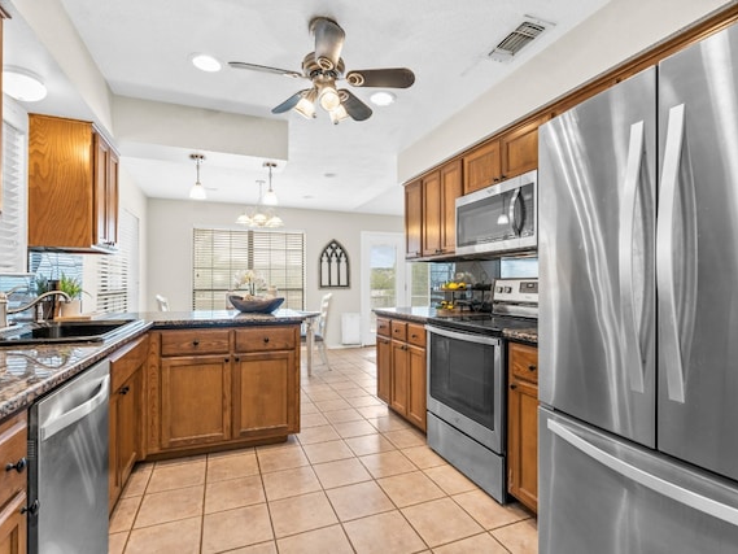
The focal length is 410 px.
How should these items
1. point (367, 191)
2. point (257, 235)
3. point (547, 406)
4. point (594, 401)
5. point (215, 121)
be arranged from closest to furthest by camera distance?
point (594, 401)
point (547, 406)
point (215, 121)
point (367, 191)
point (257, 235)

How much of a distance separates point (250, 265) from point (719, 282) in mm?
6529

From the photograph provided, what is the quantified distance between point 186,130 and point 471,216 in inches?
87.2

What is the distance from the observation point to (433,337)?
2.80 metres

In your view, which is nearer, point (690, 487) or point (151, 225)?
point (690, 487)

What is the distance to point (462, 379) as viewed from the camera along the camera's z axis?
2.46 m

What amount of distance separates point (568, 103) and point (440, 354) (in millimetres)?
1664

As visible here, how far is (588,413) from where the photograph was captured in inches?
50.5

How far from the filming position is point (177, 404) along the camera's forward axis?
265 centimetres

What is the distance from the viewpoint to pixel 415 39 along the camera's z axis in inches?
85.6

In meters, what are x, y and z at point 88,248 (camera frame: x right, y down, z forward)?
(-1.78, -0.18, 2.58)

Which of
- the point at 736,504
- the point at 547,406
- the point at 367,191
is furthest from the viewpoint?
the point at 367,191

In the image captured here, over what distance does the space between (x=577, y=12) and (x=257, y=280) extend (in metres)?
2.95

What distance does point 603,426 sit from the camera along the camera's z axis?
1.23 metres

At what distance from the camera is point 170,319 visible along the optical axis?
8.79 feet

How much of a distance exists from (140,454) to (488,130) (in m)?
3.08

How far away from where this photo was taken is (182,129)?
3026 millimetres

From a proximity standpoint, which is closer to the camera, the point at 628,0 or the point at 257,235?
the point at 628,0

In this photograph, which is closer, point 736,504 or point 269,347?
point 736,504

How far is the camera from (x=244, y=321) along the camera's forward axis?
2785 mm

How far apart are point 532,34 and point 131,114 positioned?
2.67 m

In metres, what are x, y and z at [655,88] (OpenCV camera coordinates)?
(0.77, -0.50, 1.08)

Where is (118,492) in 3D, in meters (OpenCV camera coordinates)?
(-1.29, 1.11, 2.10)
